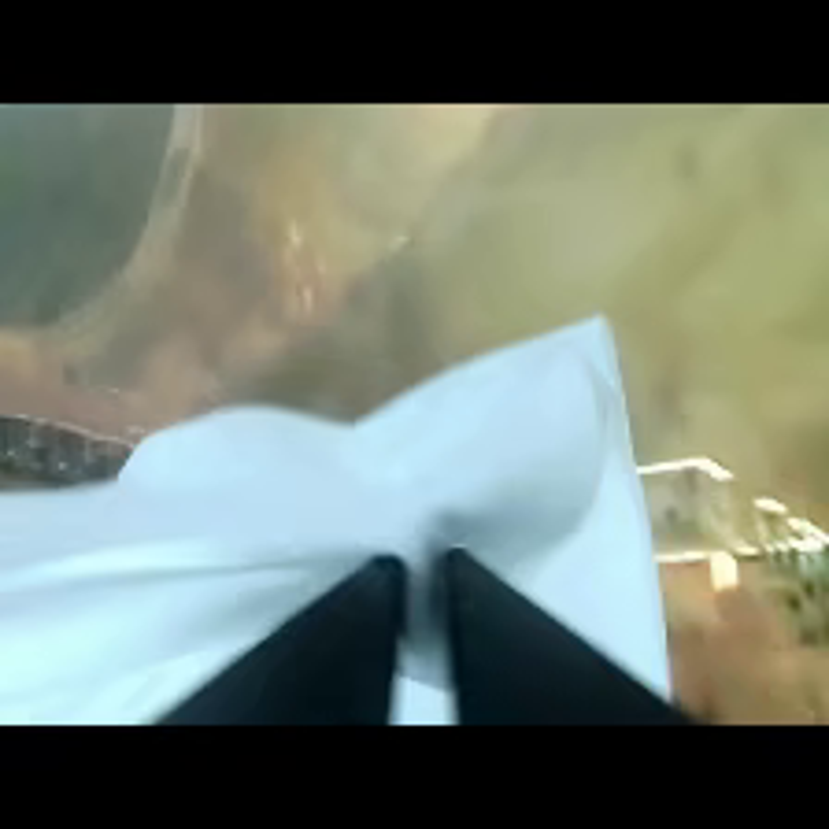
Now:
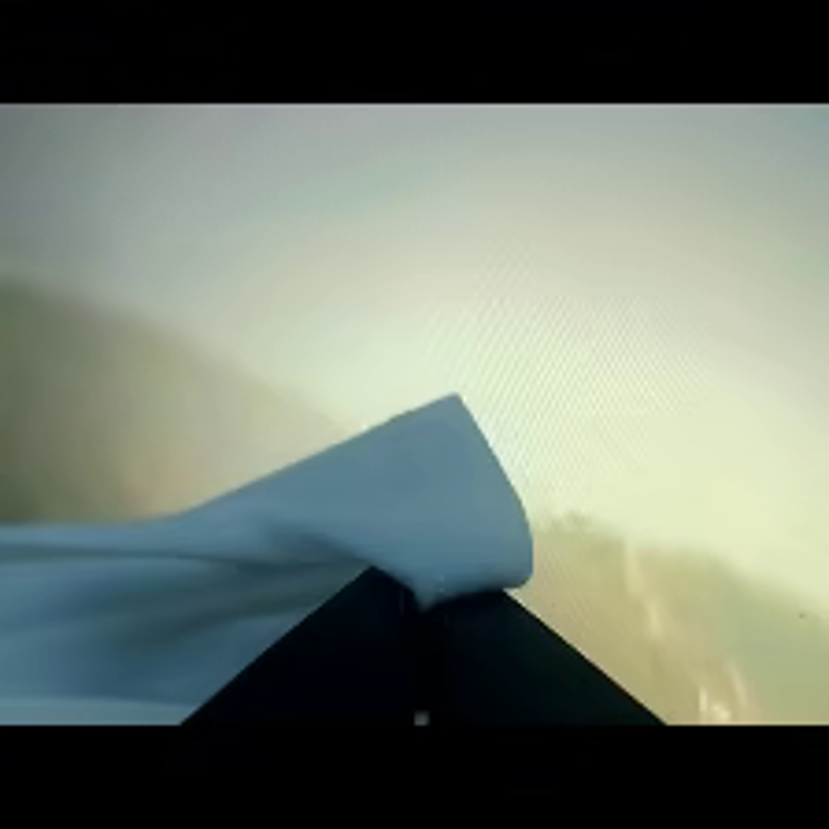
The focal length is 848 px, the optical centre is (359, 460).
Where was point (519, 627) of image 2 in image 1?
on the gripper
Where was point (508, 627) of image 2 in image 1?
on the gripper
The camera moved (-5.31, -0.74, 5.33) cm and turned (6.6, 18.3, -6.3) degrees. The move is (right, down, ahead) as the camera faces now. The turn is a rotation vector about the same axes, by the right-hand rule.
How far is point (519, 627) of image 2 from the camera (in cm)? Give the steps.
Same point in image 1: it moves with the camera, so can't triangulate
Depth by eye ≈ 13.2 cm
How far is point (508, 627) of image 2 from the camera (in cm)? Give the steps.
Same point in image 1: it moves with the camera, so can't triangulate
Depth by eye ≈ 13.2 cm
